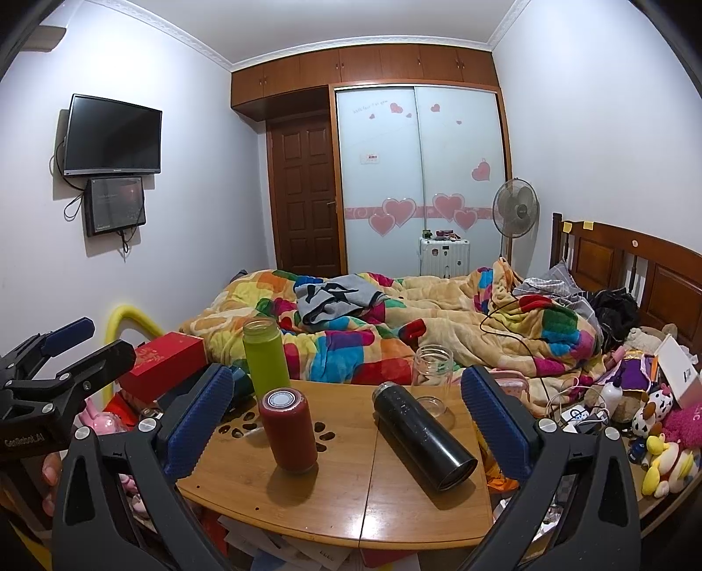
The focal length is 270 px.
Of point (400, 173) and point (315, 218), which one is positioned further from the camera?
point (315, 218)

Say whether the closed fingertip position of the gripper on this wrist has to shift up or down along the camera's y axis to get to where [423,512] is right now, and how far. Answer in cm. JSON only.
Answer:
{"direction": "down", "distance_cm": 23.8}

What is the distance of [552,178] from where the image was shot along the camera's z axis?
1.31 m

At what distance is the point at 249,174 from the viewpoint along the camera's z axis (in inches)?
104.02

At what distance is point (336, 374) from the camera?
0.71 meters

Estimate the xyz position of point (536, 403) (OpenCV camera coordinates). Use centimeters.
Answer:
(53.2, 31.1, 56.9)

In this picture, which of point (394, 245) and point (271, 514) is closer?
point (271, 514)

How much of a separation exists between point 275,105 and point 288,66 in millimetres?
473

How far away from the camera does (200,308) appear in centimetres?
190.6

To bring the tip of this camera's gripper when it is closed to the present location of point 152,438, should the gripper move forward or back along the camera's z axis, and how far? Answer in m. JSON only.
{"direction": "back", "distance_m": 0.068}

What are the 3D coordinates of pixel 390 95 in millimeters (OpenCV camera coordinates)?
(397, -1727, 1917)

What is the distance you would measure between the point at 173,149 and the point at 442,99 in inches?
87.75

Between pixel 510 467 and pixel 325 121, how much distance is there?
10.545ft

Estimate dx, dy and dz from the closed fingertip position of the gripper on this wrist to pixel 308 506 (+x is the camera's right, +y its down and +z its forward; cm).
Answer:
(-4.8, 23.7, 13.6)

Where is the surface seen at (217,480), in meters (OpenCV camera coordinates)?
(-0.186, 0.274, 0.292)

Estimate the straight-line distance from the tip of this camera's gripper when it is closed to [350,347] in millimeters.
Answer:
633

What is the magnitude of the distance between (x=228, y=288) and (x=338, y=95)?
1974 millimetres

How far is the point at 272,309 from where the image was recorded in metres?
1.19

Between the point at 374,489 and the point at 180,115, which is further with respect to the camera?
the point at 180,115

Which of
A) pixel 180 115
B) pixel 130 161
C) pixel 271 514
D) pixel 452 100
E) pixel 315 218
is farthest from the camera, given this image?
pixel 315 218

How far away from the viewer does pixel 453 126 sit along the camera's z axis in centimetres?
191.1

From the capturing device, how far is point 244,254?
2.64 meters

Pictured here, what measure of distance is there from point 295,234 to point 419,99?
199.4 centimetres

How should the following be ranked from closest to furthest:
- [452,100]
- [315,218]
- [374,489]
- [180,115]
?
1. [374,489]
2. [180,115]
3. [452,100]
4. [315,218]

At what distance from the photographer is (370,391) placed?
1.674ft

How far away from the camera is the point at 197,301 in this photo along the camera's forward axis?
6.153ft

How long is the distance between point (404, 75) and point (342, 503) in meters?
2.70
